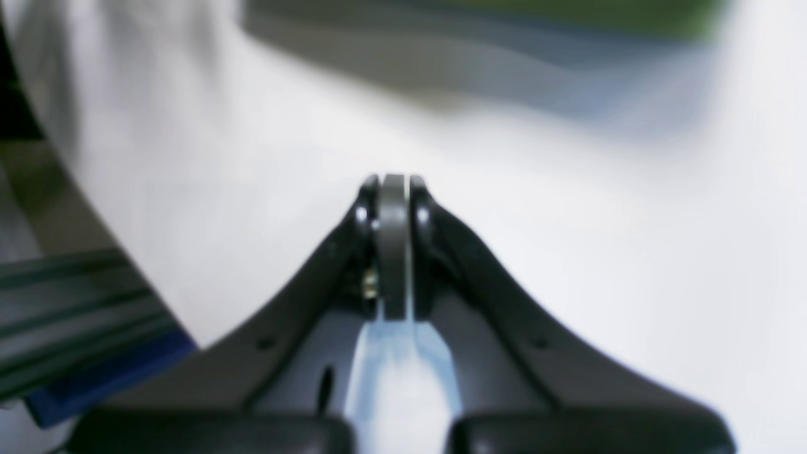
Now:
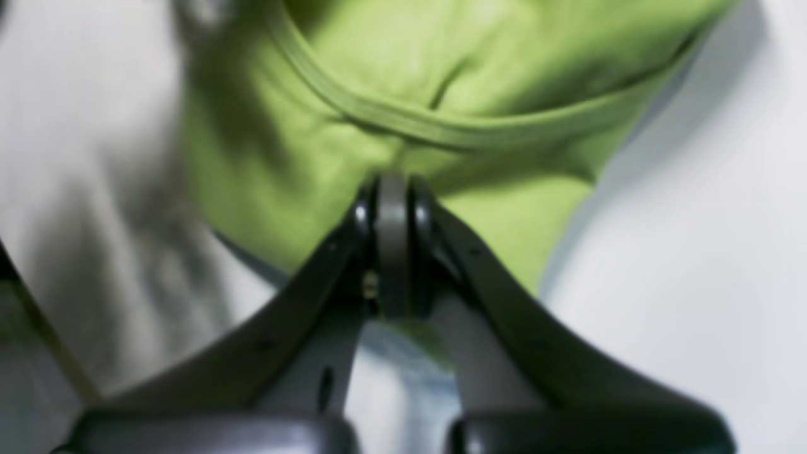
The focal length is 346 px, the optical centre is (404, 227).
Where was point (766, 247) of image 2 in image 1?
out of view
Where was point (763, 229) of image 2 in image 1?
out of view
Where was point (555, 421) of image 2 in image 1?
on the gripper
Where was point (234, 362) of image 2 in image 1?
on the gripper
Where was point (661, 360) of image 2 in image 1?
[805, 178]
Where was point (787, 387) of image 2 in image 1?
out of view
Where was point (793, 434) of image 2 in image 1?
out of view
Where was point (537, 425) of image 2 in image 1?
on the gripper
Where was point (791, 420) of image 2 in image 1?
out of view
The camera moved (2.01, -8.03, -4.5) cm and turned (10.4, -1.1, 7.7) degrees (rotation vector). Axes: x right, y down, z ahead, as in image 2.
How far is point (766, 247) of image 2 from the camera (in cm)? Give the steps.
In image 1: out of view, so can't triangulate
Depth ≈ 15.9 cm
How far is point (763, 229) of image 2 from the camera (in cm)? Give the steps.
In image 1: out of view, so can't triangulate
Depth ≈ 15.9 cm
